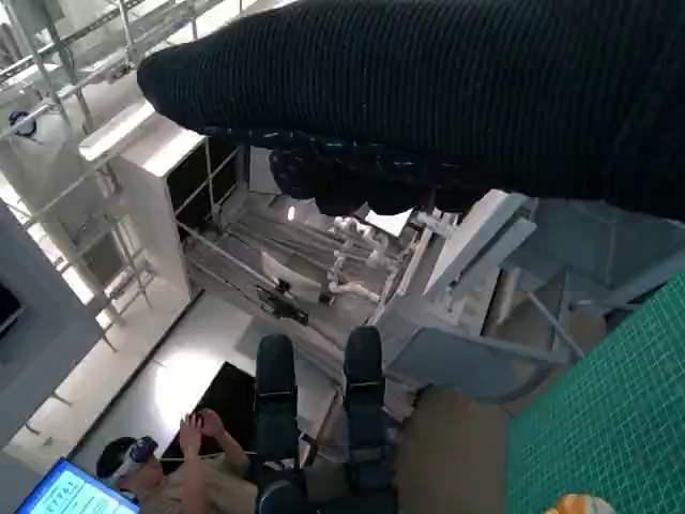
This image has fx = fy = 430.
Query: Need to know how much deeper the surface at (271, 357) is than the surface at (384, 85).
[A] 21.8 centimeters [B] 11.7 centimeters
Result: [B]
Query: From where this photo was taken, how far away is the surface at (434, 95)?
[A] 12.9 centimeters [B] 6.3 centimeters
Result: [B]
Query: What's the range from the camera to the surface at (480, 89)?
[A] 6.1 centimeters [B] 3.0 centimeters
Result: [A]
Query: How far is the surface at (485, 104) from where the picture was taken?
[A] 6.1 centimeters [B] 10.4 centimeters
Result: [A]
